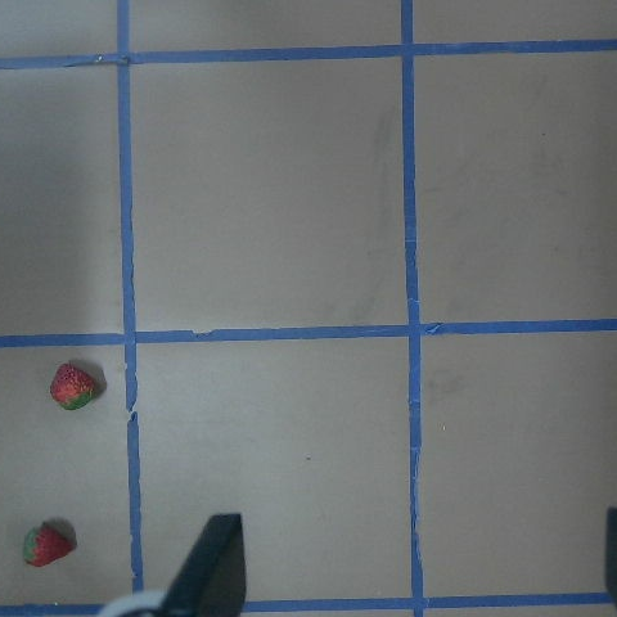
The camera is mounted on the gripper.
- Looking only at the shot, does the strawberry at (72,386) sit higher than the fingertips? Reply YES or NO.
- YES
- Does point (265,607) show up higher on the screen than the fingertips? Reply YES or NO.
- NO
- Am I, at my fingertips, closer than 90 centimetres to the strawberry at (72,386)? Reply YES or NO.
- YES
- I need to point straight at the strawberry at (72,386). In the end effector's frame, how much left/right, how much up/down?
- left 26.2 centimetres and down 3.7 centimetres
